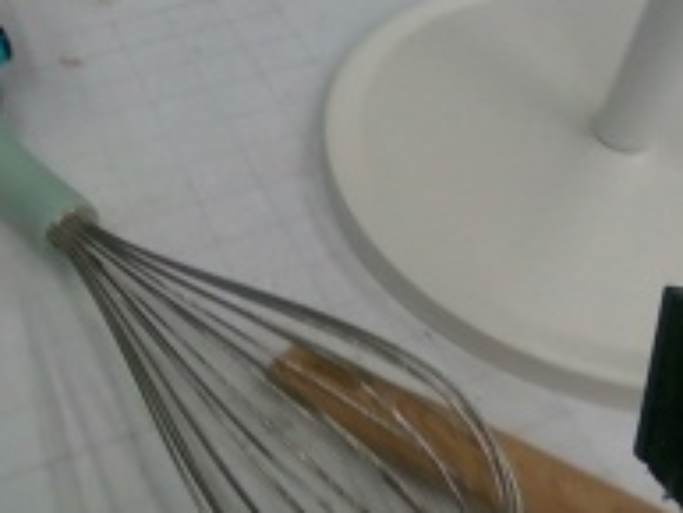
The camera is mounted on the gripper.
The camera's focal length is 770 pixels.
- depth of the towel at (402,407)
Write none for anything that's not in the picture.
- none
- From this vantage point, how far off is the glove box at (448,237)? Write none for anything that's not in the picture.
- none
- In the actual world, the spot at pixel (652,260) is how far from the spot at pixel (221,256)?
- Roughly 13.3 centimetres in a straight line.
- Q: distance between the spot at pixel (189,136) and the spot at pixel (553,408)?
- Close to 16.1 centimetres.
